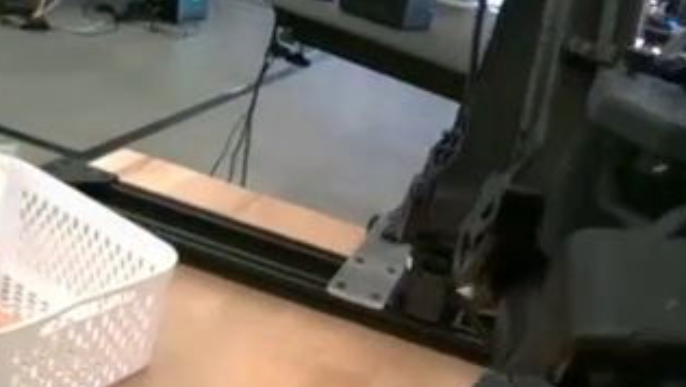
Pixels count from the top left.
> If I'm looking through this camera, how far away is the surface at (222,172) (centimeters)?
around 284.8 cm
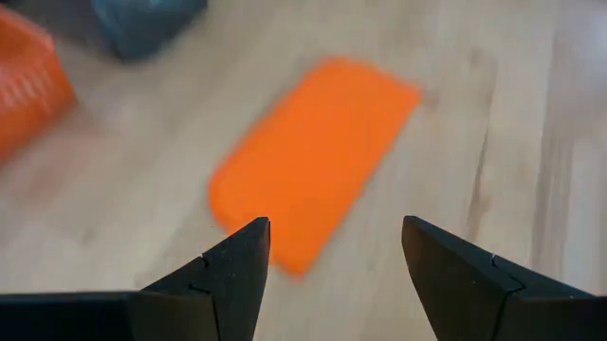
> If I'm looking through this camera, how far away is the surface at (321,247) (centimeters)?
around 21.2 cm
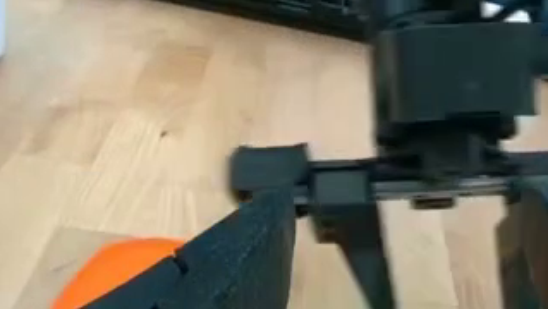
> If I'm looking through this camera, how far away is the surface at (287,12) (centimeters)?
around 54.1 cm
